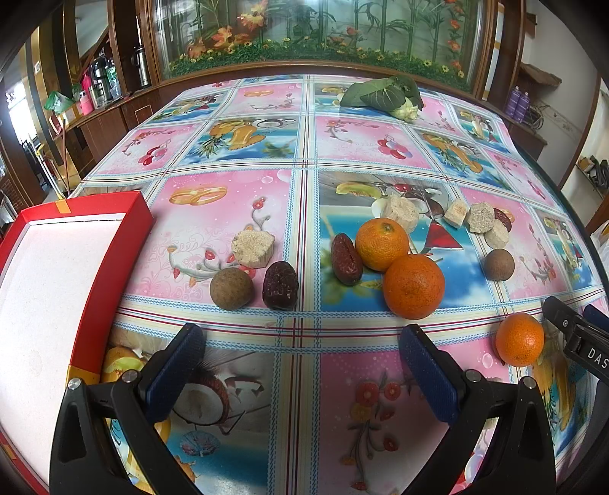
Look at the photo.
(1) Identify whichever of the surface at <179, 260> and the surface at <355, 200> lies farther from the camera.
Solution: the surface at <355, 200>
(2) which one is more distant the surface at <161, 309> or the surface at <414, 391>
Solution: the surface at <161, 309>
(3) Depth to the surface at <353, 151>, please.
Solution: 22.1 cm
